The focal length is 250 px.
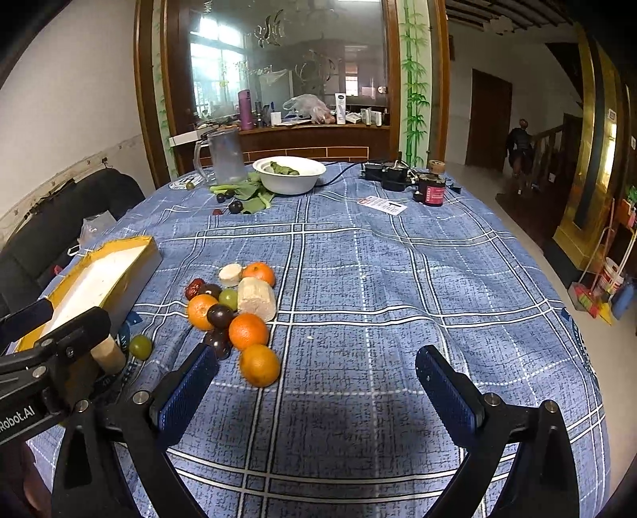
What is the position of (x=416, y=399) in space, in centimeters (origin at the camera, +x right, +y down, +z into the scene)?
(7.7, 9.4, 15.6)

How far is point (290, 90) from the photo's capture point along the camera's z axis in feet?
3.318

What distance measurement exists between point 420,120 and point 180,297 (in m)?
1.351

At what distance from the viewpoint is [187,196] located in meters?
0.532

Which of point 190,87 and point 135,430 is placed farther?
point 190,87

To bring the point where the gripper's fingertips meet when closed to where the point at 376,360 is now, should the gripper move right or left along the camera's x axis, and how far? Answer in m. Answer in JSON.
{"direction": "right", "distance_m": 0.051}

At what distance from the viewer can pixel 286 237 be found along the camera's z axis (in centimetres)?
34.2

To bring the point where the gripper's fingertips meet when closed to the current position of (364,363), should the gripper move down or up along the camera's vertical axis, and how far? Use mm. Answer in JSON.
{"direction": "down", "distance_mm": 37}

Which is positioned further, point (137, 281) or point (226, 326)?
point (137, 281)

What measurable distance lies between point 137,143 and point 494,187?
14.450 ft

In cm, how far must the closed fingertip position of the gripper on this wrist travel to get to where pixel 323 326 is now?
9.5

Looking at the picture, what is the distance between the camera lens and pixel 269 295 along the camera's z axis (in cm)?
22.2

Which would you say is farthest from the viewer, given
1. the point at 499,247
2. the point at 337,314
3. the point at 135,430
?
the point at 499,247

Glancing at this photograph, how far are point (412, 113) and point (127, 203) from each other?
1.645 m

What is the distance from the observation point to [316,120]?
991 mm

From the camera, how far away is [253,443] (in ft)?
0.452

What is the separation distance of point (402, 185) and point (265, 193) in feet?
0.975

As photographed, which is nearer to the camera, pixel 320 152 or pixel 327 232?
pixel 327 232

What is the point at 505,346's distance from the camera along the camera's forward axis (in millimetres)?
174

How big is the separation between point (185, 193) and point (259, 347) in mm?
552

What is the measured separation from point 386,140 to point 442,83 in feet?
1.431

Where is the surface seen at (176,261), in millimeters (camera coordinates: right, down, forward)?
(-201, -19, 318)

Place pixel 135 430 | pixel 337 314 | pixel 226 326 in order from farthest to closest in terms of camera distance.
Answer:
1. pixel 337 314
2. pixel 226 326
3. pixel 135 430

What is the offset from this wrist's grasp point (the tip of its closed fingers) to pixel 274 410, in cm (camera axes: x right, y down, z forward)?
(-3.1, 6.4, 3.1)

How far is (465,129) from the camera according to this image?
3.217m

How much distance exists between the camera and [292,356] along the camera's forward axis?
20.0 centimetres

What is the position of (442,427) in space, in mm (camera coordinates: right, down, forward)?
(93, 110, 133)
